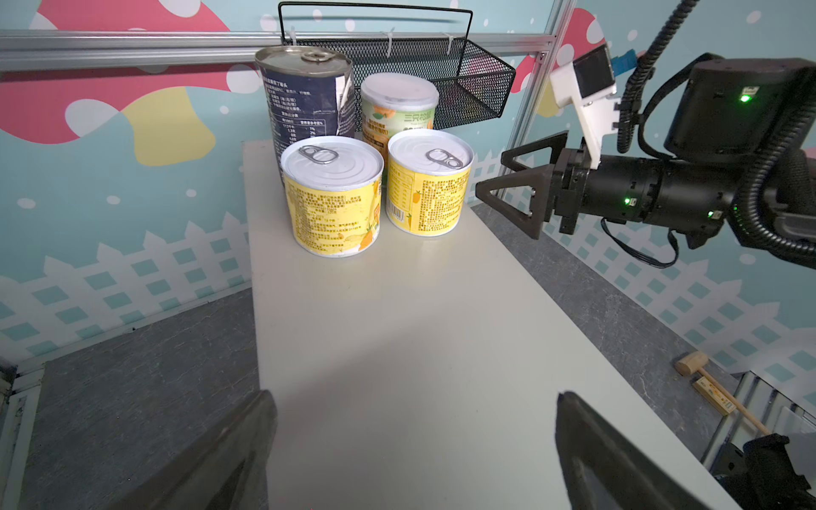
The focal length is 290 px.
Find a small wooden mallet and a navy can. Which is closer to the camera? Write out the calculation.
Small wooden mallet: at (692, 364), depth ≈ 59.0 cm
Navy can: at (307, 77), depth ≈ 21.1 cm
Compare the depths: 21.1 < 59.0
Answer: navy can
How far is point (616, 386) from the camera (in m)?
0.181
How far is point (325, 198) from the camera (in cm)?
19.6
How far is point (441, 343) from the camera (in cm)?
18.9
